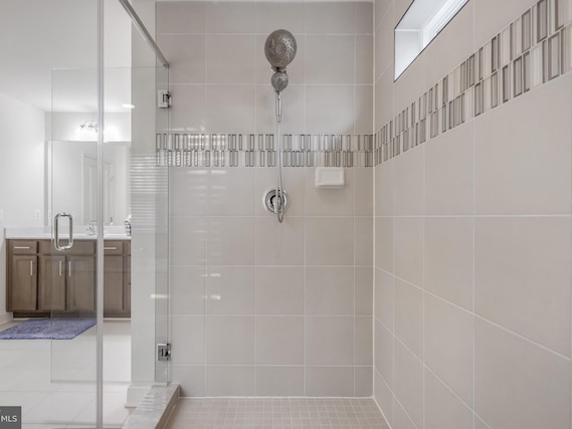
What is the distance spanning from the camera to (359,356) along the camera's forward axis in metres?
2.09

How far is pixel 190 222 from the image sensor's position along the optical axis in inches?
80.6

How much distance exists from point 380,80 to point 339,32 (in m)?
0.41

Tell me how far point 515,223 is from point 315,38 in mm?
1659

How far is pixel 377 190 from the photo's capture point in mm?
2055

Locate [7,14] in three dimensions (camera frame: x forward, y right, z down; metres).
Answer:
(0.98, -0.82, -0.59)

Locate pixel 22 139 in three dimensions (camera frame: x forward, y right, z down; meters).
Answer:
(1.04, -0.83, -0.24)

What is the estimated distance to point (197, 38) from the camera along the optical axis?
204 cm

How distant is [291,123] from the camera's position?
2083 millimetres

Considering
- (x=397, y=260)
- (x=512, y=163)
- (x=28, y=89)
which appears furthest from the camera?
(x=397, y=260)

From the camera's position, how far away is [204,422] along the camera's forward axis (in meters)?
1.81

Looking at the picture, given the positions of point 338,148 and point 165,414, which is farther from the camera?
point 338,148

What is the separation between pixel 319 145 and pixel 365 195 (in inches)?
16.4

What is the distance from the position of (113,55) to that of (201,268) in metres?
1.21

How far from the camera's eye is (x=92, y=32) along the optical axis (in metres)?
1.34

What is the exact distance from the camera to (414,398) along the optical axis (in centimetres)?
152

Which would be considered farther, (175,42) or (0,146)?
(175,42)

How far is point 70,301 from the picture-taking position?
1.37 metres

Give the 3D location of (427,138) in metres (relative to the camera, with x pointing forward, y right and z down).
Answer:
(1.41, 0.57, -0.31)

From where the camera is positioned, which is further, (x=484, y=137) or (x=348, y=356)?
(x=348, y=356)

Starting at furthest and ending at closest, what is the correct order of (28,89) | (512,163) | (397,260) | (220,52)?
(220,52) → (397,260) → (28,89) → (512,163)

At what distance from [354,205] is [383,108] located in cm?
58

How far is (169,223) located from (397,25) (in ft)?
5.39
